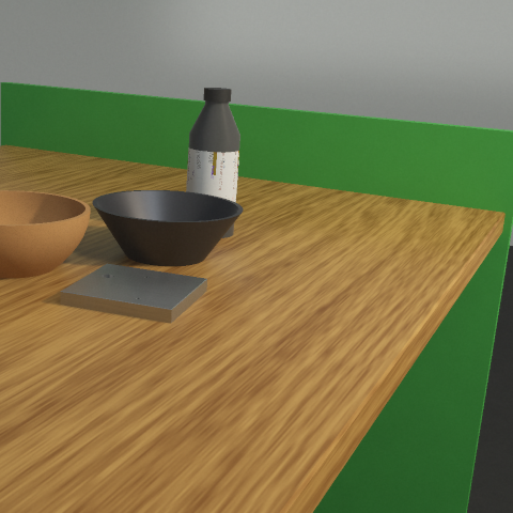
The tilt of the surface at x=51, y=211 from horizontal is 74°.
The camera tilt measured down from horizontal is 15°.
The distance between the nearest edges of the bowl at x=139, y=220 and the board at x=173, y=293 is 3.9 centimetres.
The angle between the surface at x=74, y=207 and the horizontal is 82°.
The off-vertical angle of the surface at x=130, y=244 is 34°.
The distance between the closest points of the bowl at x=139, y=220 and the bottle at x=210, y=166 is 1.4 centimetres.
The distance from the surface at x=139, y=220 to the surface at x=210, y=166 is 16.8 centimetres.
